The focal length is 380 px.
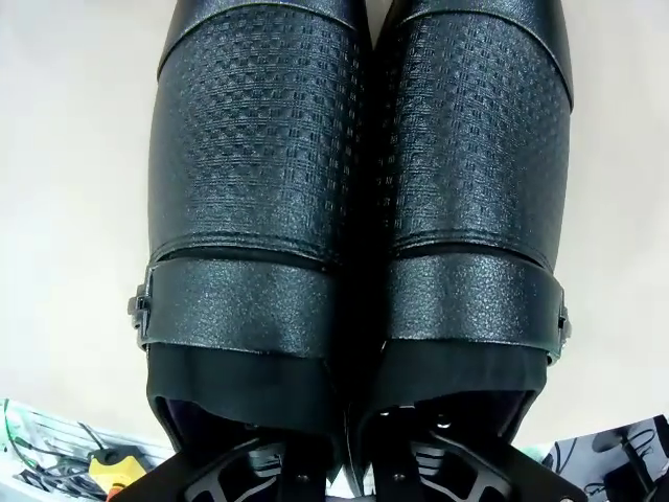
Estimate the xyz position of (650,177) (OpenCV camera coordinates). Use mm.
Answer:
(179, -46, 158)

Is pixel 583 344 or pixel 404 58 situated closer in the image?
pixel 404 58

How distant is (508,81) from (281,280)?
0.294ft

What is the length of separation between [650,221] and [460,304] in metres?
0.179

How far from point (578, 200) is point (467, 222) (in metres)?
0.118

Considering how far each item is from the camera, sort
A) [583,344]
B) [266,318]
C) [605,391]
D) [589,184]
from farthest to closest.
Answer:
[605,391]
[583,344]
[589,184]
[266,318]

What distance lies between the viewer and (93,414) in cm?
23.4

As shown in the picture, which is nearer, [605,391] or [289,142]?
[289,142]

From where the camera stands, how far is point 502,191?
95 millimetres

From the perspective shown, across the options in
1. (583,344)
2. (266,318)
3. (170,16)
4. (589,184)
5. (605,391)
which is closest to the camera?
(266,318)

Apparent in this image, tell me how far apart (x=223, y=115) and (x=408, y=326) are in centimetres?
7.3

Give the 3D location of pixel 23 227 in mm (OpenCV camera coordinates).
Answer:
(-188, -19, 172)

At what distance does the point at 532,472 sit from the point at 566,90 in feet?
0.400

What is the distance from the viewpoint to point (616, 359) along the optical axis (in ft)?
0.693

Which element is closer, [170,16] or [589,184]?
[170,16]

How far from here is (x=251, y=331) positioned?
8.6 centimetres

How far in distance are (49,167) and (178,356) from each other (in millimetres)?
153

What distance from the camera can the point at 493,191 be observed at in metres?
0.094

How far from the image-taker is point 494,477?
72mm

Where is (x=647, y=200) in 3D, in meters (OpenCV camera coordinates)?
(0.180, -0.034, 0.163)

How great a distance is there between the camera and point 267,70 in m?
0.092

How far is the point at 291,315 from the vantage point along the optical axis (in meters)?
0.088

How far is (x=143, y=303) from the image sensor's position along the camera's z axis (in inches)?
3.96
